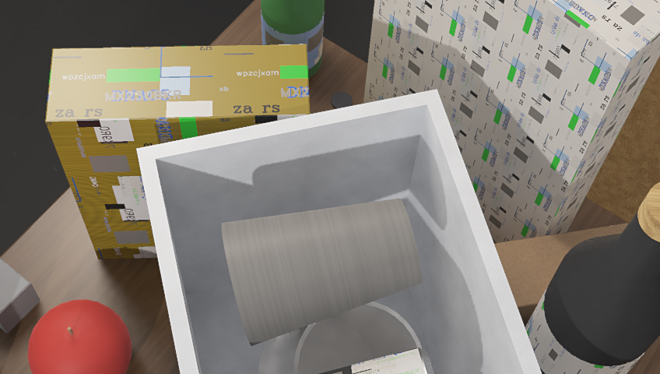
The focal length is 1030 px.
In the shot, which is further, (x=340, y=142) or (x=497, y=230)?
(x=497, y=230)

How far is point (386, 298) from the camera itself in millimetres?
843

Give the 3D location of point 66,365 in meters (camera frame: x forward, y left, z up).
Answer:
(0.742, 0.190, -0.129)

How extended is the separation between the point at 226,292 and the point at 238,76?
0.22 metres

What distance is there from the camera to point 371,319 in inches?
28.34

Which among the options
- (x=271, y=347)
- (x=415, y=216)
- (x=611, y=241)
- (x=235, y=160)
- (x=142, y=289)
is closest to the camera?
(x=611, y=241)

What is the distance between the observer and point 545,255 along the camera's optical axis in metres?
0.79

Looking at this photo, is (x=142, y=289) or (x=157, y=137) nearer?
(x=157, y=137)

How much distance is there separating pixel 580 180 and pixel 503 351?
189 millimetres

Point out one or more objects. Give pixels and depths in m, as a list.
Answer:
- mug (339,341): 0.763 m
- coin (341,100): 0.937 m

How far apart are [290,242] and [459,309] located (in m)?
0.15

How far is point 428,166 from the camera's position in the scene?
0.70m

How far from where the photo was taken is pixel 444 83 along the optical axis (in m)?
0.77

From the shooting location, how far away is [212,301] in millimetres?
836

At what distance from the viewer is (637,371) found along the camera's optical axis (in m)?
0.82

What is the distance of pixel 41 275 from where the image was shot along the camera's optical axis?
0.85 meters

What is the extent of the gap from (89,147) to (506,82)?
29.0 cm

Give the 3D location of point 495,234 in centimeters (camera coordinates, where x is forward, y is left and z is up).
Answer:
(86.6, -13.9, -4.0)
